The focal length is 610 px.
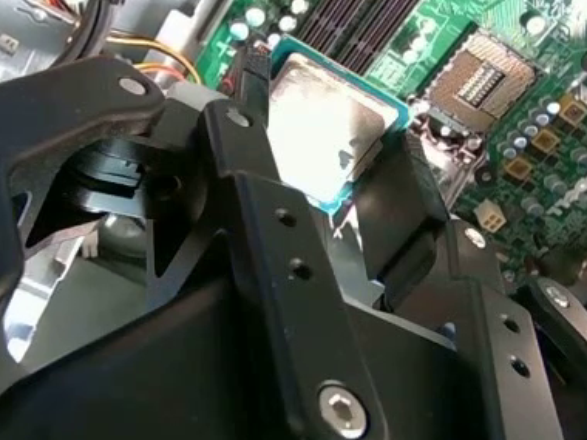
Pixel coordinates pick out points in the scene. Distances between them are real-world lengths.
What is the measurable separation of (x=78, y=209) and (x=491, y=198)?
0.255 m

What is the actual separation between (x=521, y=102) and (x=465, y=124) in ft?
0.092

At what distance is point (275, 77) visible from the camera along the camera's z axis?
144 mm

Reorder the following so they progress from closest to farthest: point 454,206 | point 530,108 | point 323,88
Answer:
point 323,88 → point 530,108 → point 454,206

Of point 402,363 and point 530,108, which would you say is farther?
point 530,108

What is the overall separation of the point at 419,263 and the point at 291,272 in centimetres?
5.2

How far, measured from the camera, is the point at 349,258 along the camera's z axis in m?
0.297

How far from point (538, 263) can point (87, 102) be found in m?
0.303

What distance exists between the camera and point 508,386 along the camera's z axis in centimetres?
8.6

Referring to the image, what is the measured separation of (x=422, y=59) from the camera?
0.278 metres

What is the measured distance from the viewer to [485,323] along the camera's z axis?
0.319ft

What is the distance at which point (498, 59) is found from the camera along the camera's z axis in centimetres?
27.5

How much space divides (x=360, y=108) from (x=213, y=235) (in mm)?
67

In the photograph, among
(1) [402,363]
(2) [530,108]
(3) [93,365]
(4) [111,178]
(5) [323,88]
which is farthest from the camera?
(2) [530,108]

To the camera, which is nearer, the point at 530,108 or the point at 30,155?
the point at 30,155

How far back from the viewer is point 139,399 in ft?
0.215

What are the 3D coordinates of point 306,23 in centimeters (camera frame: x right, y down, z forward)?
(0.6, -8.6, 26.2)

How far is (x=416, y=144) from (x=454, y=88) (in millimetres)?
149

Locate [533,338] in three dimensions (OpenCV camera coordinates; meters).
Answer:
(0.038, 0.019, 0.100)

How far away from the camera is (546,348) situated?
11.7cm

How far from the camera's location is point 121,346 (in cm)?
7.0

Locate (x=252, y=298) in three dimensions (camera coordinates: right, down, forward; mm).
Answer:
(-5, 10, 78)

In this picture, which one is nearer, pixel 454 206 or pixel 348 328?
pixel 348 328
